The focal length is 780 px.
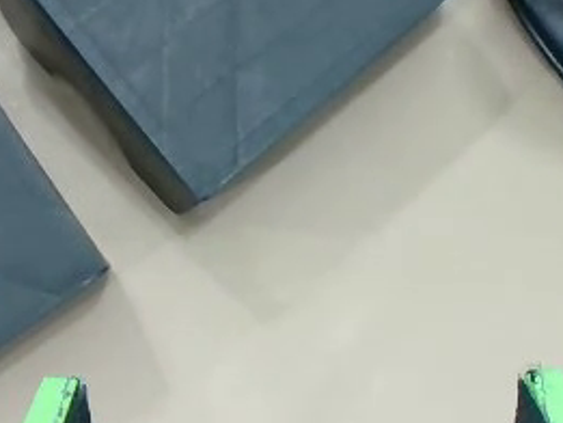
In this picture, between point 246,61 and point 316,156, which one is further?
point 316,156

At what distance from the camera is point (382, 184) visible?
45.2 cm

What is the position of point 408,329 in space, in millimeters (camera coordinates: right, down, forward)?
(71, 66, 431)

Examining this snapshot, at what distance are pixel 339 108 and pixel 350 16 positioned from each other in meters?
0.071

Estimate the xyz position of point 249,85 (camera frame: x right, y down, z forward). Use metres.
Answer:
(-0.016, -0.063, 0.389)

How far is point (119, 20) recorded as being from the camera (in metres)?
0.376

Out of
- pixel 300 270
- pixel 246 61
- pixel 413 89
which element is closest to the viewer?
pixel 246 61

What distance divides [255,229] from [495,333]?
0.150 m

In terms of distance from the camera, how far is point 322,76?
1.309ft

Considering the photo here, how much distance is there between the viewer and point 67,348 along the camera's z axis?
41.2 cm

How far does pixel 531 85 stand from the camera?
0.479 metres

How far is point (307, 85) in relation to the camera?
0.396 metres

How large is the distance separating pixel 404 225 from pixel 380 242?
0.058ft

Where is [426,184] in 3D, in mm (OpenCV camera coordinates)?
(85, -16, 455)

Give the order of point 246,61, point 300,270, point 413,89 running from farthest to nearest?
1. point 413,89
2. point 300,270
3. point 246,61

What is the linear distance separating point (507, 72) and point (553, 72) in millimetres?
33

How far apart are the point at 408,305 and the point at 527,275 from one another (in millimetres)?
75

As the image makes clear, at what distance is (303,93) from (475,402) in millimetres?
196

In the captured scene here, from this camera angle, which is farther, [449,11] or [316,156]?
[449,11]

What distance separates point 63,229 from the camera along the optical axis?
0.361 metres

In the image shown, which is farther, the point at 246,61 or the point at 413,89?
the point at 413,89

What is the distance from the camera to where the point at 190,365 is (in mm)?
416

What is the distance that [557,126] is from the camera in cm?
47.3
